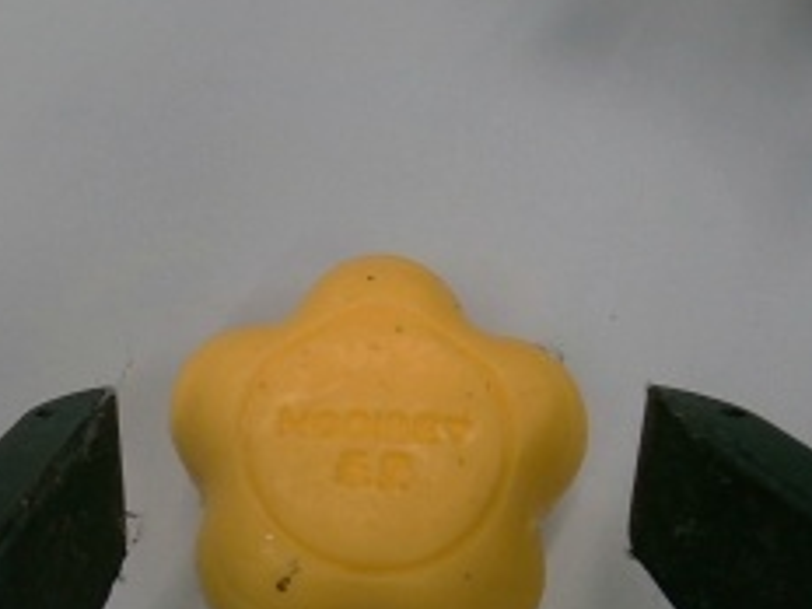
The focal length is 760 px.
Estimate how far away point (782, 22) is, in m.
0.167
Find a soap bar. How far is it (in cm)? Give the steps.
Location: (383, 425)
Opposite edges: (177, 444), (571, 473)
Size in the image = sqrt((571 - 177)^2 + (473 - 444)^2) = 395 px
Actual size: about 5.8 cm
Depth = focal length * actual size / size in the image = 760 * 5.8 / 395 = 11.2 cm
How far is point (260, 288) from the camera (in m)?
0.154
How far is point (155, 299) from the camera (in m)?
0.155
